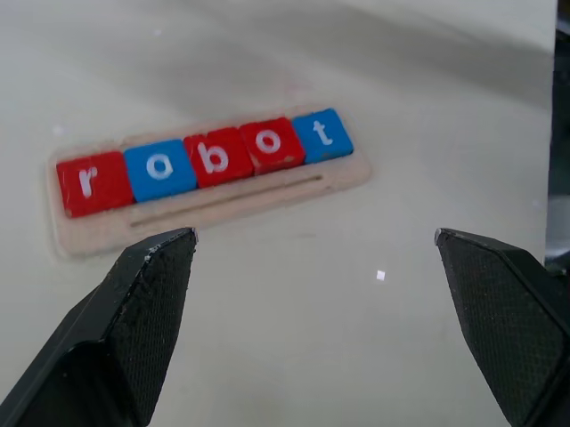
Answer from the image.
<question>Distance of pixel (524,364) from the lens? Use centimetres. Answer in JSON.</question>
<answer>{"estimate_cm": 6.5}</answer>
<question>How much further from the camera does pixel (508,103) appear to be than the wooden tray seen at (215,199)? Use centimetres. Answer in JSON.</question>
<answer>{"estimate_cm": 8.0}</answer>
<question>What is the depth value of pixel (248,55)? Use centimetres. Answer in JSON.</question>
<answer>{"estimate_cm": 22.0}</answer>
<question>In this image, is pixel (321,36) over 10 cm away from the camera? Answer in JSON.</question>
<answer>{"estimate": true}</answer>
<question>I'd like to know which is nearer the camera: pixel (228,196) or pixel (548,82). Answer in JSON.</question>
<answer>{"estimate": "pixel (228,196)"}</answer>
